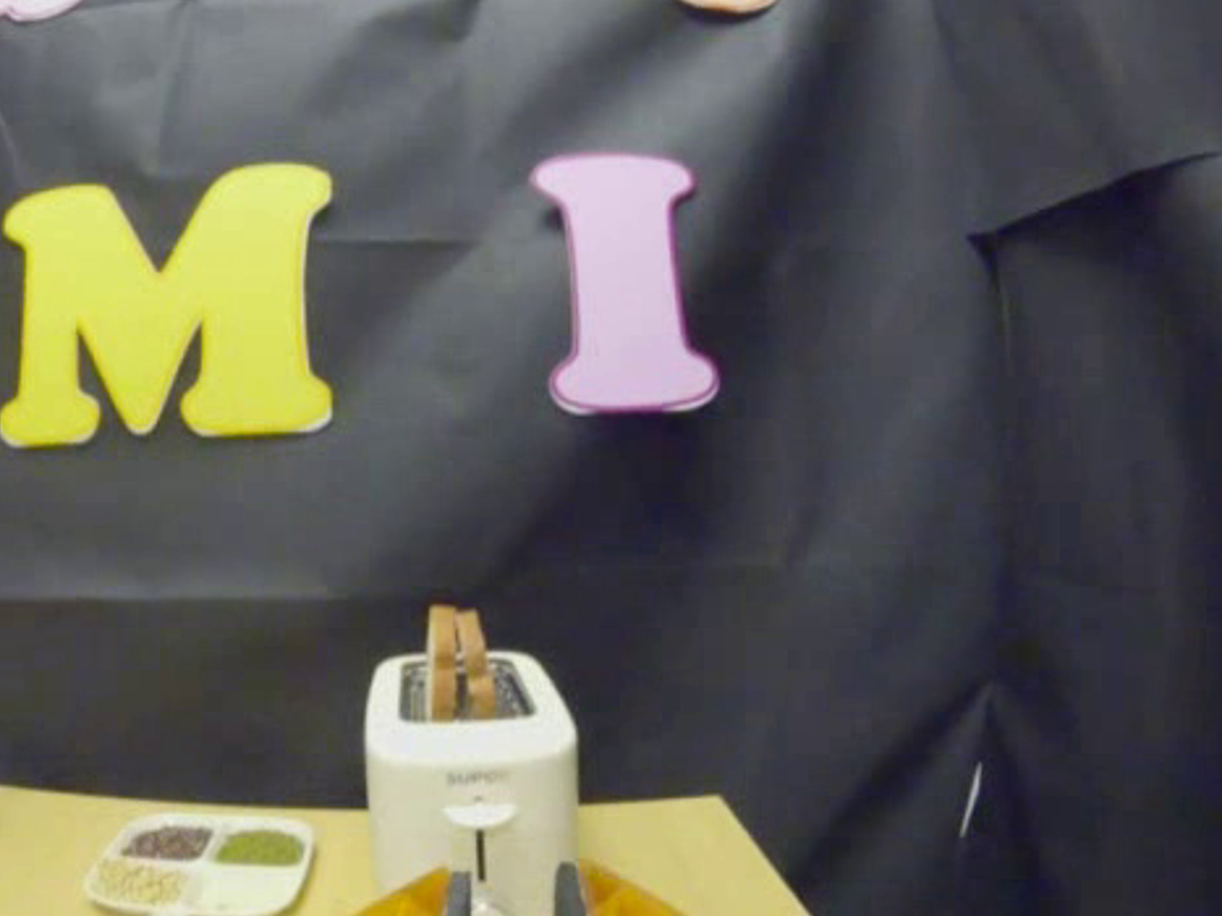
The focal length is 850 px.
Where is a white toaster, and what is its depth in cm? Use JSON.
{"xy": [464, 775], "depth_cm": 42.7}
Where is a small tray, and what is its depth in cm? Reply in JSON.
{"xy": [163, 872], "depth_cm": 51.5}
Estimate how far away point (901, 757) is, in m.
0.799
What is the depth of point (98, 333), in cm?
73.4
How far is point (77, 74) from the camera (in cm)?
69.3
